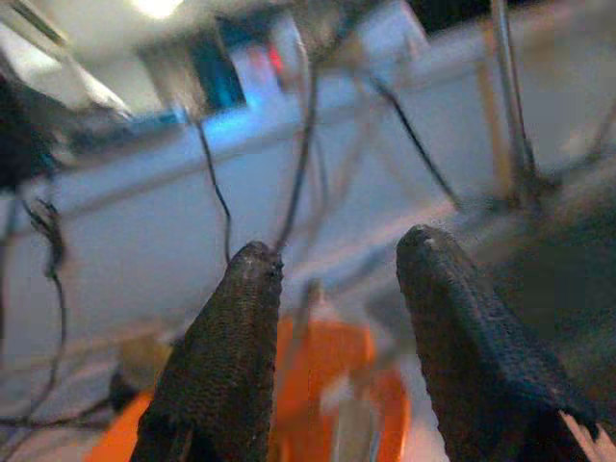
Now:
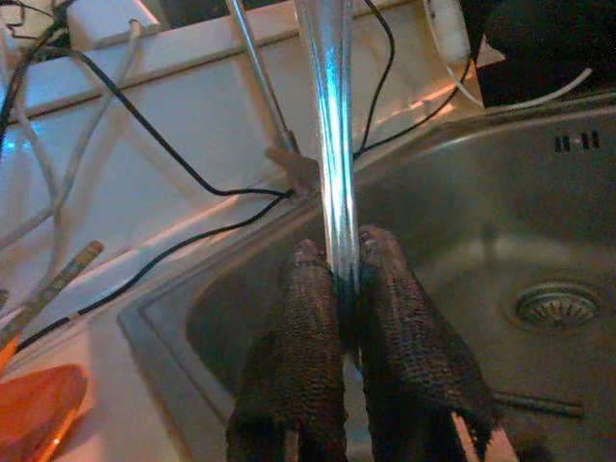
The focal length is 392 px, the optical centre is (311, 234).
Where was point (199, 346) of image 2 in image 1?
hidden
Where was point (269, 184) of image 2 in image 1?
[490, 193]
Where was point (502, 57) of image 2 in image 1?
out of view
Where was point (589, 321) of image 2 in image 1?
out of view
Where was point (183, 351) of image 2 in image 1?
hidden
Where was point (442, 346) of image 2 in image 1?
on the gripper
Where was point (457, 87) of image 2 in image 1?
out of view
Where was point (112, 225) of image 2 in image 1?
[351, 220]
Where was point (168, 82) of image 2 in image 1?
[417, 90]
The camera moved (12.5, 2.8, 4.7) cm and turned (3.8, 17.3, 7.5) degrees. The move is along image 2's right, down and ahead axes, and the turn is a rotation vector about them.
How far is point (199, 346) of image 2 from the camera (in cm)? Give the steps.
Same point in image 1: hidden, so can't triangulate
Depth ~ 30.3 cm
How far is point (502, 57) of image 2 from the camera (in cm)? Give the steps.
Same point in image 1: out of view, so can't triangulate
Depth ~ 53.4 cm
